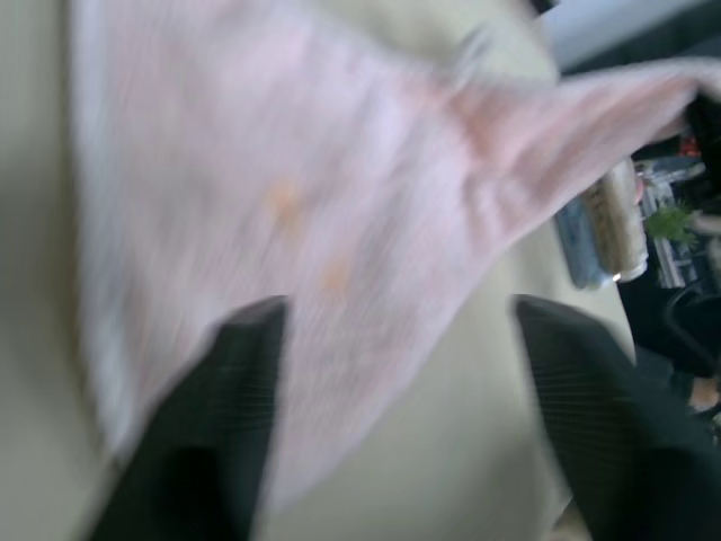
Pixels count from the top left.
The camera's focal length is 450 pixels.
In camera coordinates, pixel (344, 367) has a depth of 20 centimeters.
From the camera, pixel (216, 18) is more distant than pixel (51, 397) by 8 centimeters.
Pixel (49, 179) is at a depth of 13 centimeters.
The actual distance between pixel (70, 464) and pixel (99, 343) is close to 3 centimeters.
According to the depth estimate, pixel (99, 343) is 13 centimeters from the camera.
